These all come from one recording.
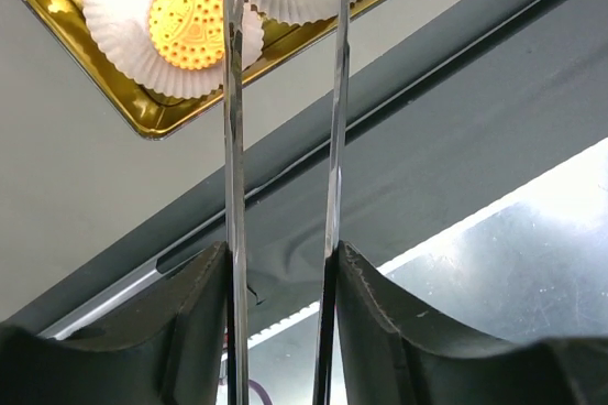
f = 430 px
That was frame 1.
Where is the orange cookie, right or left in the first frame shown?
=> Left
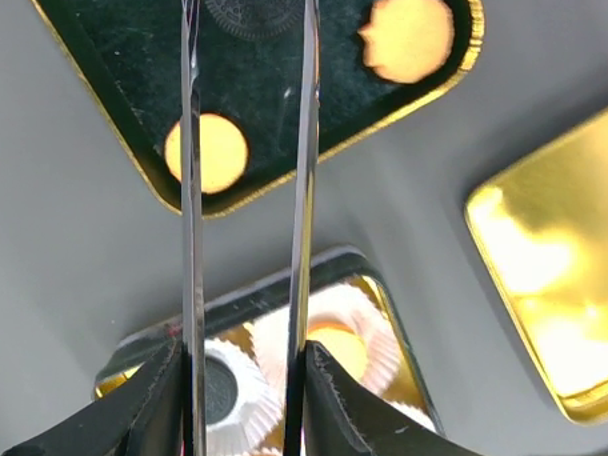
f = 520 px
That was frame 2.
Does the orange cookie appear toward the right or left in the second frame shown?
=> Right
